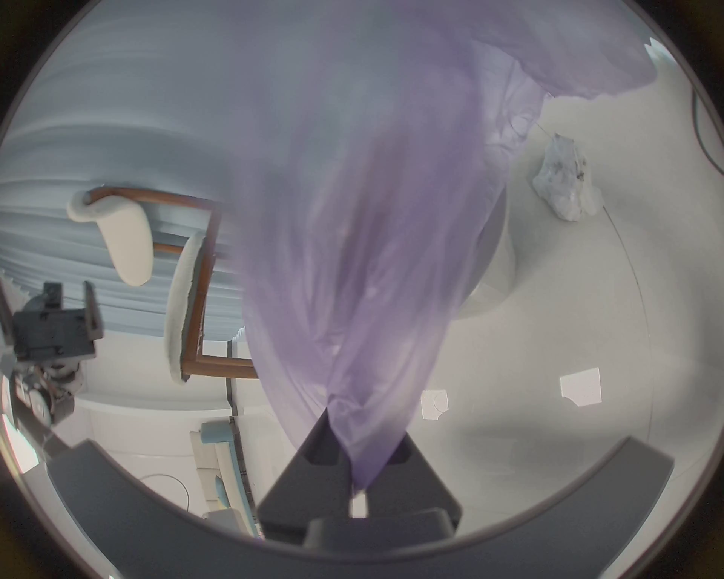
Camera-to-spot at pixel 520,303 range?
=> Depth: 24.9 cm.
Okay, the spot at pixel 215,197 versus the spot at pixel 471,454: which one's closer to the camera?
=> Closer: the spot at pixel 471,454
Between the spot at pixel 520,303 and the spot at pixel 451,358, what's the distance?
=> Roughly 15.2 cm.
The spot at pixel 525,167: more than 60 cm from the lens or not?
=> No
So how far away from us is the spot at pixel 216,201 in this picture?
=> Roughly 38.3 cm.
